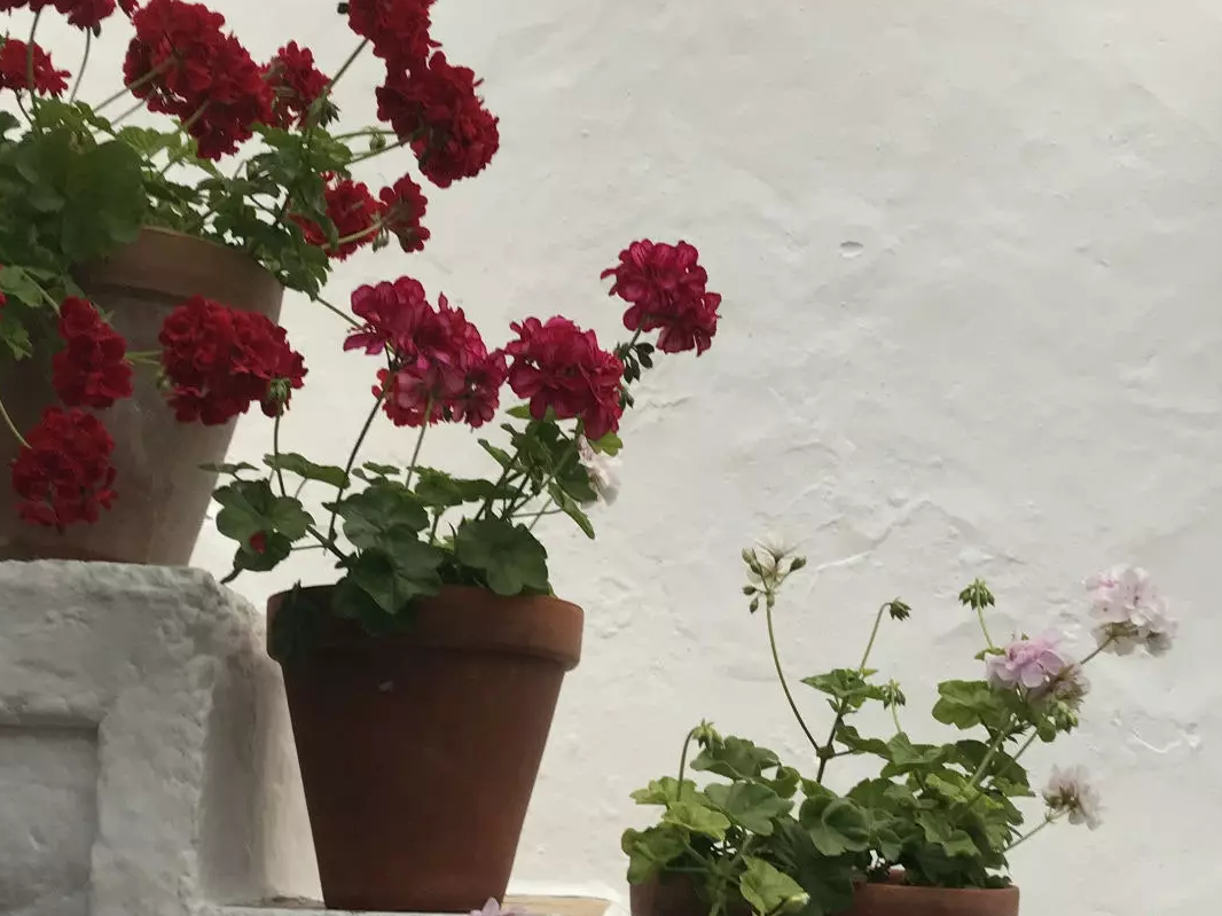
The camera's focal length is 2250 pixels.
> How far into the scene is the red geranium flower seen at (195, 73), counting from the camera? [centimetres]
about 139.2cm
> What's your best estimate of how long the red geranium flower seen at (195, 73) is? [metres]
about 0.106m
